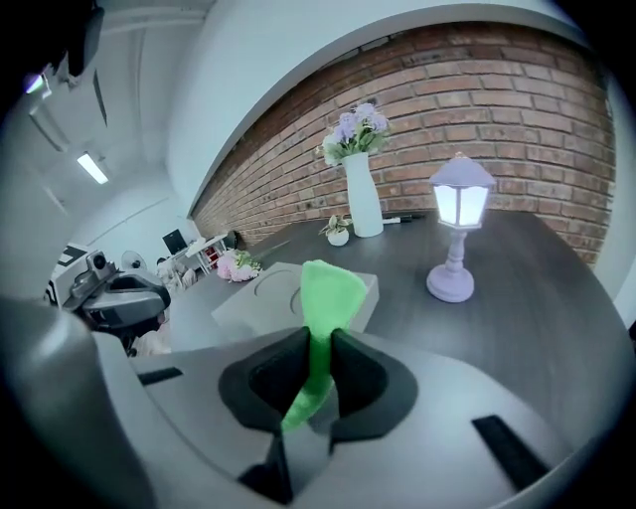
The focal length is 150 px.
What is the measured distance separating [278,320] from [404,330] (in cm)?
16.4

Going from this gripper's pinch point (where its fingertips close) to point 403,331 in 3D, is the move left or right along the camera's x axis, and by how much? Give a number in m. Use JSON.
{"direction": "right", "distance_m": 0.113}

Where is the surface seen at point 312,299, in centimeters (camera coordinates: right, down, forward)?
(-0.6, 3.3, 11.0)

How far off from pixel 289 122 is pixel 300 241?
2.037 ft

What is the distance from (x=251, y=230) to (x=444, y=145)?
1.512 metres

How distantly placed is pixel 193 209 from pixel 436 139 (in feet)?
12.583

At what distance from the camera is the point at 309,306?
4.28 inches

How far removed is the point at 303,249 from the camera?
1.679ft

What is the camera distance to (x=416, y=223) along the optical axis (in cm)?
42.6

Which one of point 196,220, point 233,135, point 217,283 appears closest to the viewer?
point 217,283

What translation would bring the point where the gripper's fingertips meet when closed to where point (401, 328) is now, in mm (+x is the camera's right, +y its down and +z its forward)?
(112, 42, 65)

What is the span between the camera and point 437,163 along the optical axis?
395mm

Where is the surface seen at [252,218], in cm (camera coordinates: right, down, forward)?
(-61.4, -34.0, 126.5)

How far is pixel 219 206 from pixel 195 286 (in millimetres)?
1524

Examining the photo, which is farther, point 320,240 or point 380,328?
point 320,240

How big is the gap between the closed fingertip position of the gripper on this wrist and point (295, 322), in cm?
7.6

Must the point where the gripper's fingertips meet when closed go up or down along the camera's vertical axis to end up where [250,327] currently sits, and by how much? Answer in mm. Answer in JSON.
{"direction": "down", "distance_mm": 45}

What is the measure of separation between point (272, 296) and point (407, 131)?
651 millimetres

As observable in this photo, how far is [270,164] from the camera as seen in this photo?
82.5 centimetres

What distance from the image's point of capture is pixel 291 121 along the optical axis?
59.9 centimetres

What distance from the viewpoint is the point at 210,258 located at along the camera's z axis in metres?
1.902

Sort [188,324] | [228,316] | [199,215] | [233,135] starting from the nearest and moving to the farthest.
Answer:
[228,316] < [188,324] < [233,135] < [199,215]

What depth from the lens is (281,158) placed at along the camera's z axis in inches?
29.84

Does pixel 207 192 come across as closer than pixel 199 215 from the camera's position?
Yes

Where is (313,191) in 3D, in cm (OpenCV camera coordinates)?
(-4.0, -34.4, 76.3)

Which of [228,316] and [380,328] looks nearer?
[380,328]

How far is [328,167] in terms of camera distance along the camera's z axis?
0.643 meters
